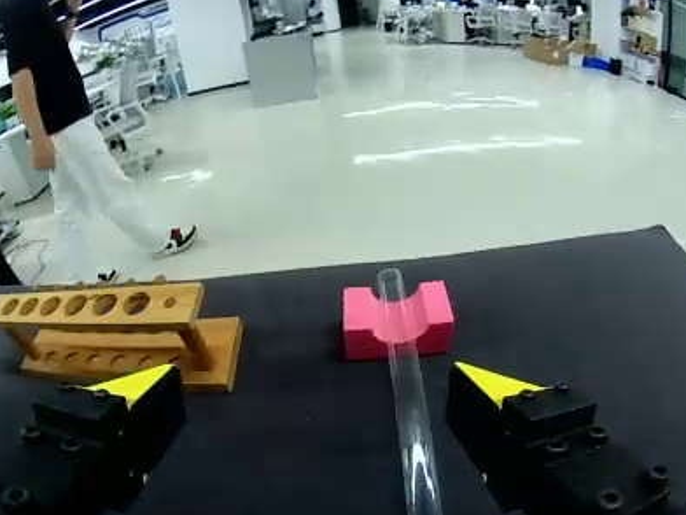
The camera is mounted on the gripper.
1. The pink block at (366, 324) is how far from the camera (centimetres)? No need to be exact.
Approximately 26 cm.
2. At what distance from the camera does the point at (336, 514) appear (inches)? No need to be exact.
7 in from the camera.
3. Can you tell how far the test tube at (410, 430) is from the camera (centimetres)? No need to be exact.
It's 22 cm away.
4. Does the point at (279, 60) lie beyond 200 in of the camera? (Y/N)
N.
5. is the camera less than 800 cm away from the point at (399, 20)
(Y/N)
Y.
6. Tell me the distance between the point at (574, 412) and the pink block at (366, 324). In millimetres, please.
My estimate is 195 mm.
